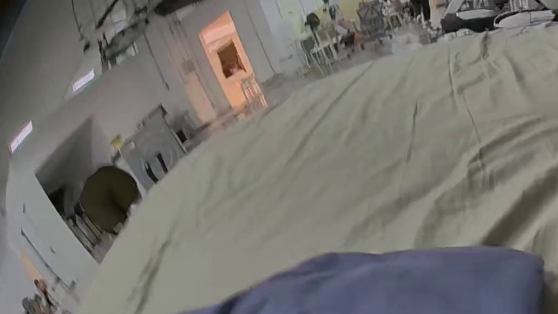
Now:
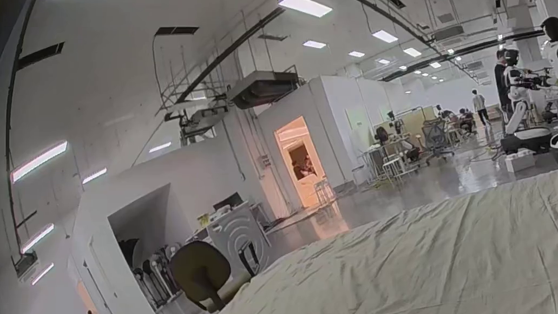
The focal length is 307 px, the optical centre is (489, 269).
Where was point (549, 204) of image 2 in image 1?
[454, 60]
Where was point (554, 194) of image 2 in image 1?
[465, 50]
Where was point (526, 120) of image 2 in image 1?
[473, 2]
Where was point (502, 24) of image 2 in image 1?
out of view
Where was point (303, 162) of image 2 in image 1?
[232, 60]
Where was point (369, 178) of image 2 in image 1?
[299, 68]
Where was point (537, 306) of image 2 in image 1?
[381, 172]
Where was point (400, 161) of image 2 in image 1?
[332, 46]
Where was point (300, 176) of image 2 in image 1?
[228, 75]
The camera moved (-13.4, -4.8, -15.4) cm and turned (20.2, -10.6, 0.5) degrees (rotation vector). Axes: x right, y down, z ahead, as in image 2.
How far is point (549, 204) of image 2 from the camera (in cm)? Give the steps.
Match in image 1: (454, 60)
Lens distortion: too large to triangulate
Depth: about 86.0 cm
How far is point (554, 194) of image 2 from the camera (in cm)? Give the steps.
Match in image 1: (465, 50)
Lens distortion: too large to triangulate
Depth: about 93.3 cm
